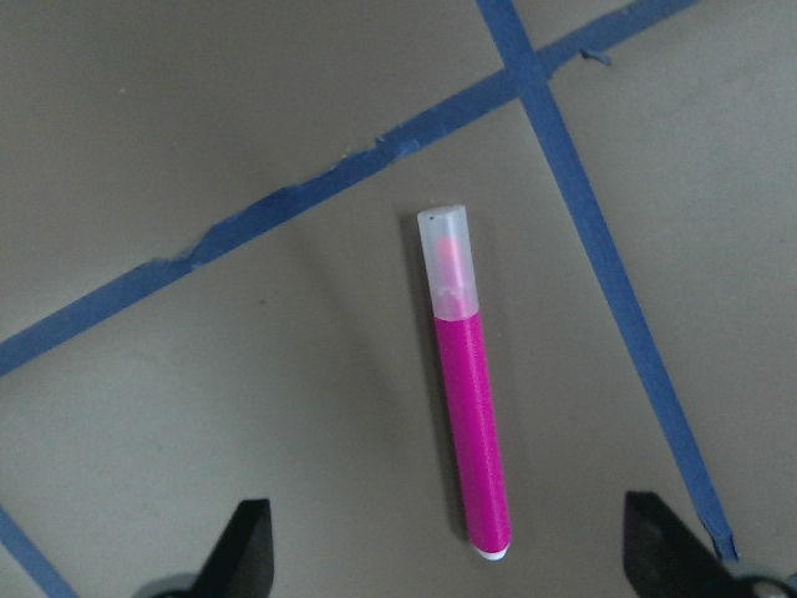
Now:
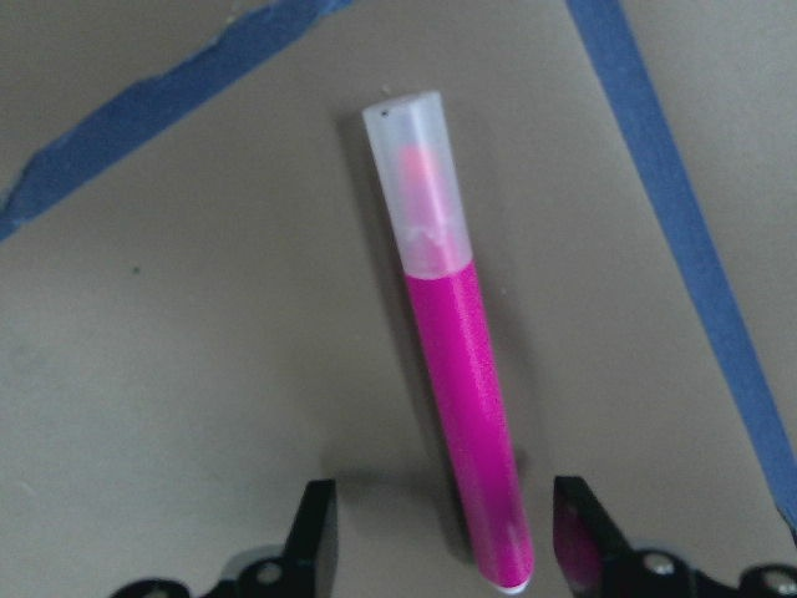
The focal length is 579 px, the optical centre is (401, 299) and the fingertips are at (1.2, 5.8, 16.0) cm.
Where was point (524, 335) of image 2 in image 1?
[512, 366]
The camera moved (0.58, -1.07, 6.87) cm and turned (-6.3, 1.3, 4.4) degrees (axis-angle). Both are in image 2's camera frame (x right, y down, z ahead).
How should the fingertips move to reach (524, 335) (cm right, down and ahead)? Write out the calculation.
Same point in image 1: (512, 366)
Lens distortion: small
With the camera's turn undone = (512, 366) rotated by (6.3, -1.3, -4.4) degrees = (500, 294)
Shift in y = 294 - 335 = -41 px
Pixels from centre = 294 - 299 = -5 px
Depth = (focal length * move down - pixels from centre * move ahead) / shift = (579 * (-1.07) - (-5) * 6.87) / (-41) = (-619.53 - (-34.35)) / (-41) = -585.18 / (-41) = 14.3 cm
Right of the camera = (x - centre x) * depth / focal length = (524 - 401) * 14.3 / 579 = 3.0 cm
Down from the camera = (y - centre y) * depth / focal length = (335 - 299) * 14.3 / 579 = 0.9 cm
From the fingertips = (right, down, depth) - fingertips = (3.0, 0.9, 14.3) - (1.2, 5.8, 16.0) = (1.8, -4.9, -1.7) cm
Would the fingertips close on that exact spot? no
